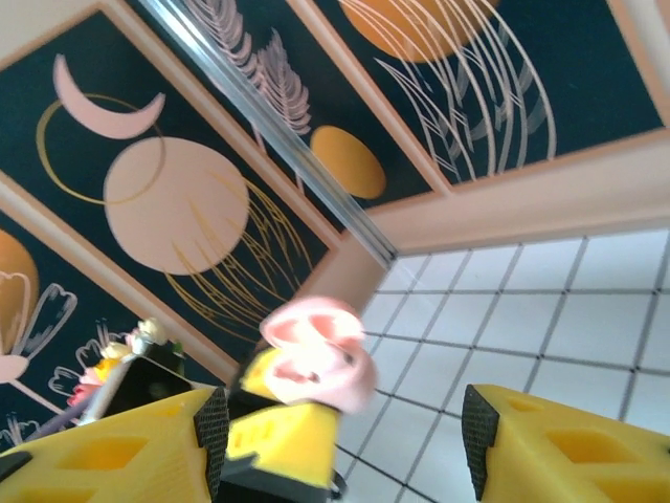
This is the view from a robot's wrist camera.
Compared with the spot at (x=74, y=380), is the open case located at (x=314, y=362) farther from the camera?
No
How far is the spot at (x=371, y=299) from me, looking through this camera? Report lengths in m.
0.862 meters or so.
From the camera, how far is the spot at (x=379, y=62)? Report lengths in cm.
About 59.9 centimeters.
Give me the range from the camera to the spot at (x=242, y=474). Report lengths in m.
The depth is 0.177 meters.
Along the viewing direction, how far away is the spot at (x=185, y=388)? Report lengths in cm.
It's roughly 23.0 centimeters from the lens.
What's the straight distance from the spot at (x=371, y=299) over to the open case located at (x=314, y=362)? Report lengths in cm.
Estimated: 69.9 centimeters.
